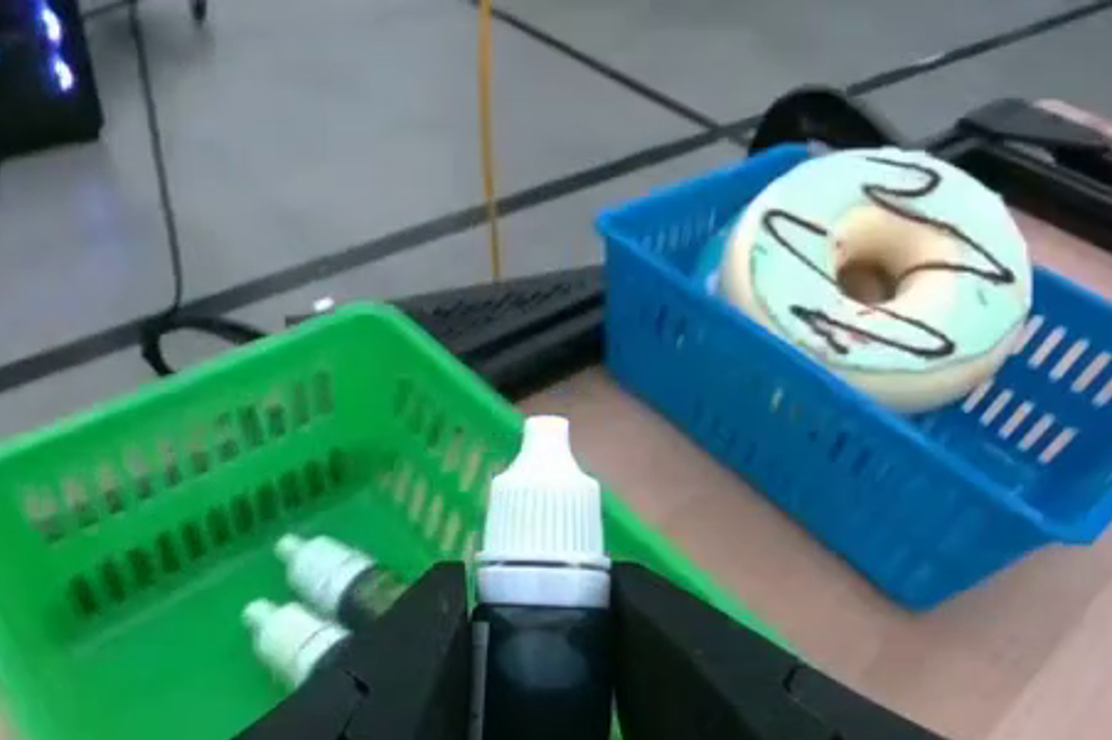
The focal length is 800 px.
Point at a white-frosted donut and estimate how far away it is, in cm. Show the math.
Position in the image: (877, 242)
Edge pixels: (765, 187), (1011, 345)
Size in the image = √((1011 − 765)² + (345 − 187)²) = 292 px
Real size ≈ 7.8 cm
Distance = focal length × real size / size in the image = 800 × 7.8 / 292 = 21.4 cm
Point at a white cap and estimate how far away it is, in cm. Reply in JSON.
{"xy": [537, 554], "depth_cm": 9.6}
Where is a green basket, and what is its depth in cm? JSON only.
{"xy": [198, 492], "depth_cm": 18.9}
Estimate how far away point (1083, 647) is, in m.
0.218
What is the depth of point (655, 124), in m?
2.348
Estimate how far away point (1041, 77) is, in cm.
287.7
